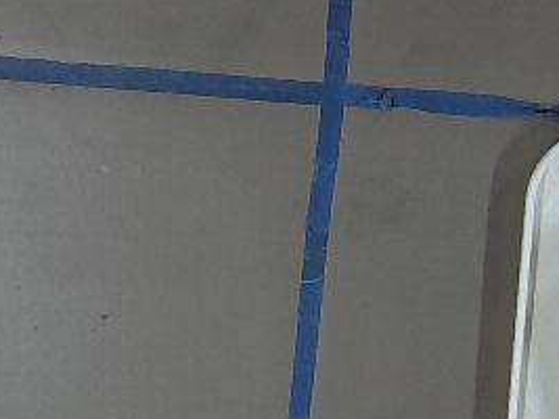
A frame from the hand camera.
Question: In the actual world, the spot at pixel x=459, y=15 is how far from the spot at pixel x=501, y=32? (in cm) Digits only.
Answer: 2.0

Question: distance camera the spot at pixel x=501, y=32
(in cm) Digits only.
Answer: 42.2

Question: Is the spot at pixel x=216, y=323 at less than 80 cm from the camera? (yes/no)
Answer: yes

